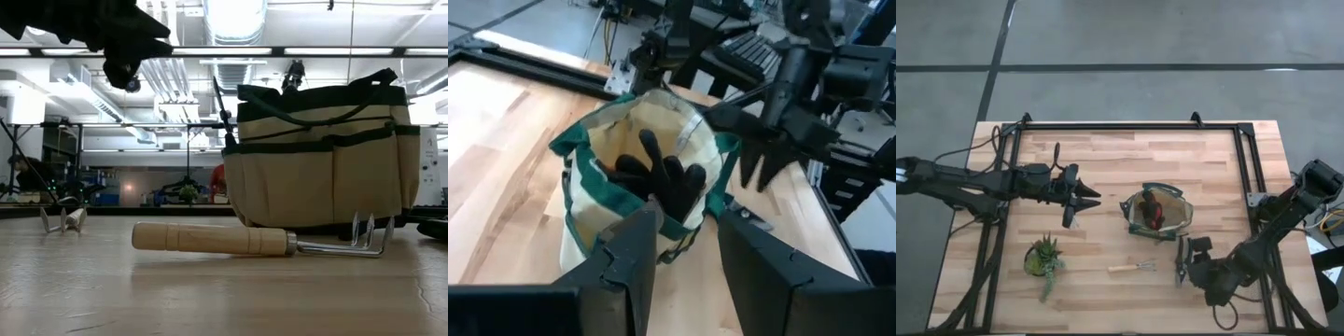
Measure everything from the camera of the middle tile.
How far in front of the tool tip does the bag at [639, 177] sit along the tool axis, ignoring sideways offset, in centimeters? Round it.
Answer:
16
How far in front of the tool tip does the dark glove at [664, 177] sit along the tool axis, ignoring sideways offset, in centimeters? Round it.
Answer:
16
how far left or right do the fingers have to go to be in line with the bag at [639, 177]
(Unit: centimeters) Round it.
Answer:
3 left
